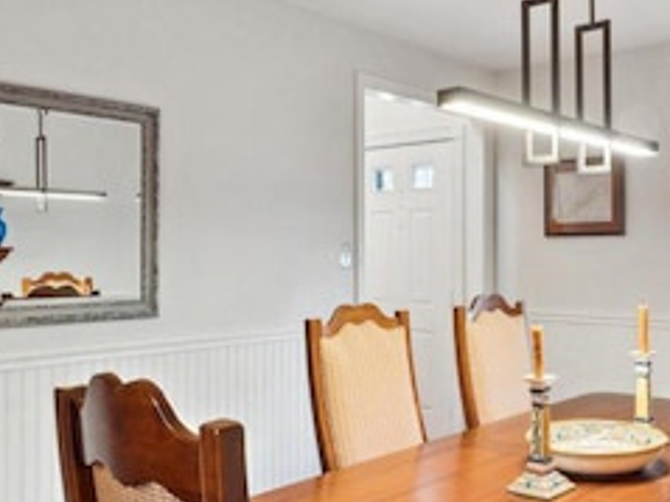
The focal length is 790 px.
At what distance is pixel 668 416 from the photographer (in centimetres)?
242

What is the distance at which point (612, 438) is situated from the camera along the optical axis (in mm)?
1962

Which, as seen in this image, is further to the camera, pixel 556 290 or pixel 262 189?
pixel 556 290

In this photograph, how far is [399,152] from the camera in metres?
5.02

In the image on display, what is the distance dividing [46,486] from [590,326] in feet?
8.46

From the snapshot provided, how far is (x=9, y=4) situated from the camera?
287 cm

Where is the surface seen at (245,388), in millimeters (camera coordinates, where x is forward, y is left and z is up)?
(3460, 331, -569)

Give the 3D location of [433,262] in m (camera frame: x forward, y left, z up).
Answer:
(4.79, -0.62, -0.07)

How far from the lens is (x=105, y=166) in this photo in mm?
3077

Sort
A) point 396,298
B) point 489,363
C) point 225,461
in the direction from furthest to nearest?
point 396,298, point 489,363, point 225,461

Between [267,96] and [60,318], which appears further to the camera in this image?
[267,96]

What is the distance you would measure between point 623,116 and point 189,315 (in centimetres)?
234

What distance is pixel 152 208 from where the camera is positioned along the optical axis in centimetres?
318

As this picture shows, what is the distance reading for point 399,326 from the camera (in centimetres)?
250

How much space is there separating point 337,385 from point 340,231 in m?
1.61

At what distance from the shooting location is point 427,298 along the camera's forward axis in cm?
481

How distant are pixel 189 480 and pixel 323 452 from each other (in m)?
1.29

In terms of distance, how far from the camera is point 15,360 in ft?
9.51

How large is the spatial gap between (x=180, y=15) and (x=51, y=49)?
1.71 ft

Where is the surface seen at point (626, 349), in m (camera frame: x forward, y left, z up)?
(3.87, -1.52, -0.52)

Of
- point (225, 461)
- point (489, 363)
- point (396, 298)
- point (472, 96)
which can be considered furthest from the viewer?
point (396, 298)

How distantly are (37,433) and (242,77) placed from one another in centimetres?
154

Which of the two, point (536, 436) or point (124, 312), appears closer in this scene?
point (536, 436)
